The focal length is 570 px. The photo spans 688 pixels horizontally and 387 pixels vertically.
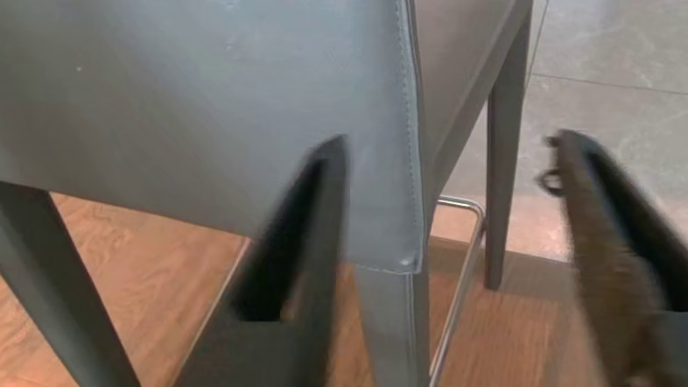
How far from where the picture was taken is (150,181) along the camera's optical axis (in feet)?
1.050

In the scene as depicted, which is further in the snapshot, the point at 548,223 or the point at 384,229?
the point at 548,223

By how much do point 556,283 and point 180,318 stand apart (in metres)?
0.616

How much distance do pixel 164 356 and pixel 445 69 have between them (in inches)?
28.07

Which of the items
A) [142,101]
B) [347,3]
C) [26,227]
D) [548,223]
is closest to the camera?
[347,3]

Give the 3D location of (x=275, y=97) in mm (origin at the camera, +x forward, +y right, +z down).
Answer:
(239, -28, -40)

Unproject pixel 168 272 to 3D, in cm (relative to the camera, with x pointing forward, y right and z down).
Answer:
(102.7, -30.1, 13.8)

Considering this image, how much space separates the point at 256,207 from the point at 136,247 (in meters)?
0.849

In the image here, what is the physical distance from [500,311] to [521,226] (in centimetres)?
18.8

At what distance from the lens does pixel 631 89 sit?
4.105 ft

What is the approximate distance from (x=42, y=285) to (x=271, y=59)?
1.248 ft

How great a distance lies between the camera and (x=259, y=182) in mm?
283

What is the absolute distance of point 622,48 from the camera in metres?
1.372

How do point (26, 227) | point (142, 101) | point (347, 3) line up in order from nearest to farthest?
1. point (347, 3)
2. point (142, 101)
3. point (26, 227)

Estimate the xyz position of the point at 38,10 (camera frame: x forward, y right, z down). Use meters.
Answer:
(0.258, -0.133, -0.081)

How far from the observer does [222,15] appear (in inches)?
8.63

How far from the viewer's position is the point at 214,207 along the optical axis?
1.028 feet

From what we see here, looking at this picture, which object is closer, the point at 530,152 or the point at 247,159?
the point at 247,159

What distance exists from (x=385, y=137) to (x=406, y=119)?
0.039 feet

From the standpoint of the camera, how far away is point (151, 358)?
909 millimetres

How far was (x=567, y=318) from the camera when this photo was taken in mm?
845

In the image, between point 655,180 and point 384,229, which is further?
point 655,180

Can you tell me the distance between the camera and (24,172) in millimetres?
367
